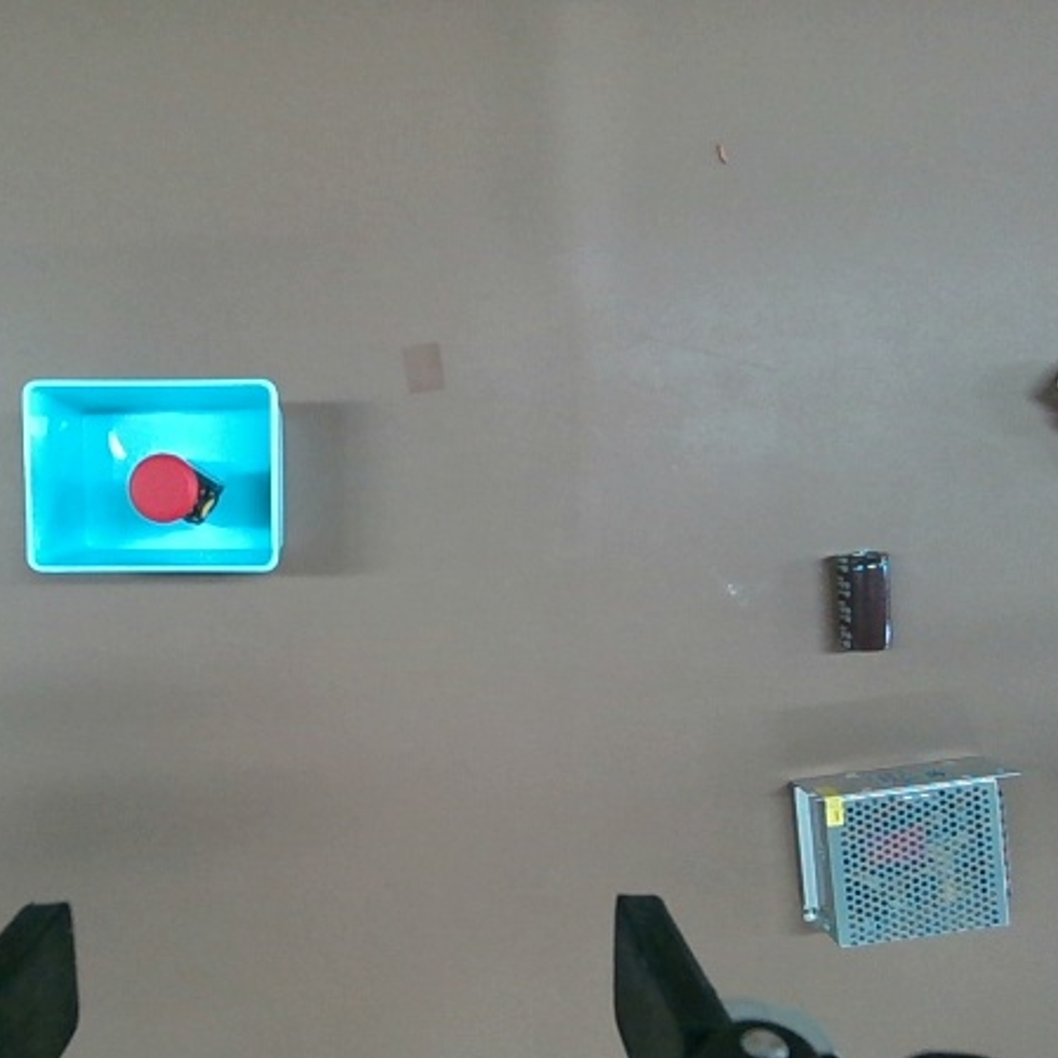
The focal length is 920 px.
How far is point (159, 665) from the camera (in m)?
0.595
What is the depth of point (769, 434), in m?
0.584
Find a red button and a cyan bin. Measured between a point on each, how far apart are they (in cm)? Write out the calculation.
Red button: at (163, 488), depth ≈ 50.8 cm
Cyan bin: at (236, 448), depth ≈ 58.5 cm
Offset across the image ≈ 4.2 cm
Depth offset = 58.5 − 50.8 = 7.7 cm
Distance = √(offset across the image² + depth offset²) = √(4.2² + 7.7²) = 8.8 cm
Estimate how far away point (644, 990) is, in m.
0.130
